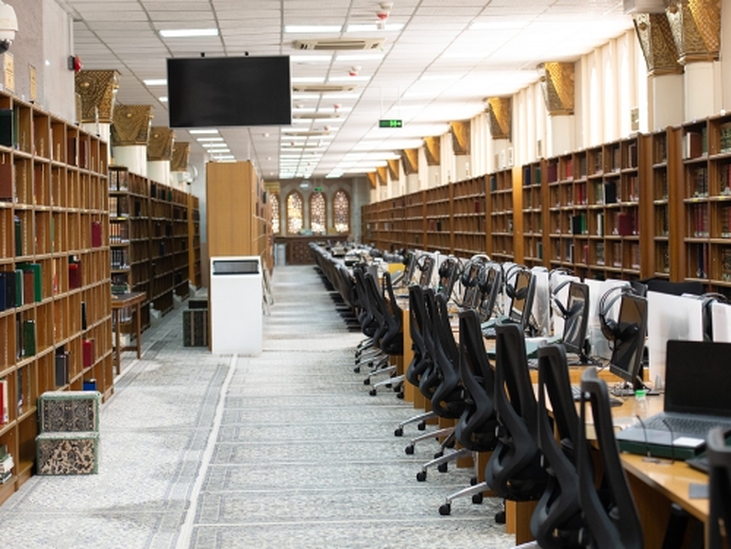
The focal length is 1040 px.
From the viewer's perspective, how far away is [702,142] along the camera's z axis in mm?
9120

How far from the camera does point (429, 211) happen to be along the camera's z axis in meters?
24.5

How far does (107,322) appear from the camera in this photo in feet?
29.4

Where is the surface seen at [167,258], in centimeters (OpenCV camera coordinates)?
(-354, -29, 1859)

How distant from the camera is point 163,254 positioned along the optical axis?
1773 centimetres

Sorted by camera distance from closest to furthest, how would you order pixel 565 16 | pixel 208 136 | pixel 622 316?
pixel 622 316 < pixel 565 16 < pixel 208 136

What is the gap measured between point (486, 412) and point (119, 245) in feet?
29.2

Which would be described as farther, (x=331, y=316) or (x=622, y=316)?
(x=331, y=316)

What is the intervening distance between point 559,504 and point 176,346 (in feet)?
32.6

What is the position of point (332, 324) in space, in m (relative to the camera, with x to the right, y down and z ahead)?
(-0.49, 0.74, 15.45)

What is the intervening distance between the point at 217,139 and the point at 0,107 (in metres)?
17.6

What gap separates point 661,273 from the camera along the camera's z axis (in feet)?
33.7

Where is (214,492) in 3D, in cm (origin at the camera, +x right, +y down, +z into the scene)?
(-83, 120, 572)

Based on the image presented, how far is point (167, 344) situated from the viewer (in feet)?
42.8

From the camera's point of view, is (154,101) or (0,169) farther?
(154,101)

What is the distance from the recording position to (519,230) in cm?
1587

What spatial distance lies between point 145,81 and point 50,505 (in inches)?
394

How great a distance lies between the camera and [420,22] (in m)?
10.9

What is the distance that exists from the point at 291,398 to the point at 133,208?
6855mm

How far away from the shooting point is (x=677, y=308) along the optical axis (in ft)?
14.3

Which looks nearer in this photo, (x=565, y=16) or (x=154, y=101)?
(x=565, y=16)

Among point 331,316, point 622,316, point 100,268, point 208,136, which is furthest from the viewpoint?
point 208,136

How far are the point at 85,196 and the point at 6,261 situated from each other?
2448mm
